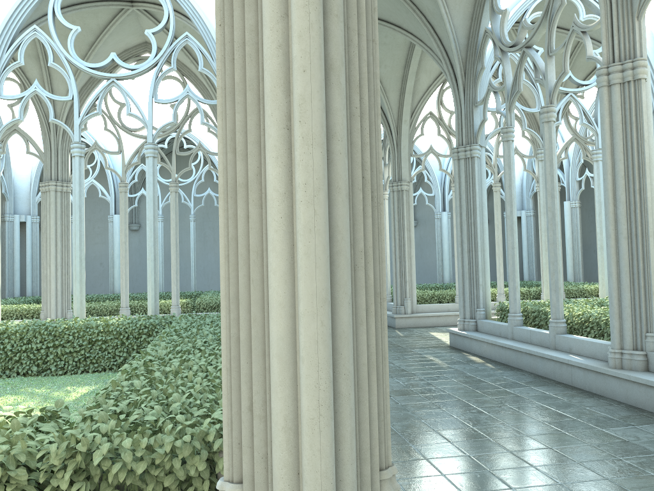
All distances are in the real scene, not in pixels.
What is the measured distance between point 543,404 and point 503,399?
1.58 ft

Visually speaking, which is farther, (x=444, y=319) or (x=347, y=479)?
(x=444, y=319)

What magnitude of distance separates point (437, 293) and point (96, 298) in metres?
12.9

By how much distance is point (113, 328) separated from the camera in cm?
921

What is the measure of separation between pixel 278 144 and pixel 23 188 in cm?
2350

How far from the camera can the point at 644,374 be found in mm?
6429

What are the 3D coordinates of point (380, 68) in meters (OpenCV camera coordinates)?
(1.44, -4.72, 15.14)

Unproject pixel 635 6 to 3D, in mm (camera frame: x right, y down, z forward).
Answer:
(3738, -2895, 6856)

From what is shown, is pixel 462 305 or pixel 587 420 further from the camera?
pixel 462 305

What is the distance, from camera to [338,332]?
2.19 meters

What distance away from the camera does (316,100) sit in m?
2.13

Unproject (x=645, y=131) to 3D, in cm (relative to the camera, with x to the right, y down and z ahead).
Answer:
(378, -135, 673)

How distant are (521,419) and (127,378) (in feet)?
13.5

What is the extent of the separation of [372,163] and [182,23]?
12.6 m

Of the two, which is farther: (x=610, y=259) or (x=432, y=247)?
(x=432, y=247)

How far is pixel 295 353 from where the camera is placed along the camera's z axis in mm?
2155

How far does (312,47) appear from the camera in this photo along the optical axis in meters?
2.13

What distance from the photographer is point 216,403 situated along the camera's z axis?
3.49 meters

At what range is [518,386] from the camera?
7.67m

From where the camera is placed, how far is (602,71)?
22.9ft

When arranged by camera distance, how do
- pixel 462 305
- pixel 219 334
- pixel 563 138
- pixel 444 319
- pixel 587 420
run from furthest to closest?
pixel 563 138 → pixel 444 319 → pixel 462 305 → pixel 219 334 → pixel 587 420

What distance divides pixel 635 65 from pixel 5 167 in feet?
70.6

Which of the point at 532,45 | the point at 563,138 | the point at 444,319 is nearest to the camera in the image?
the point at 532,45
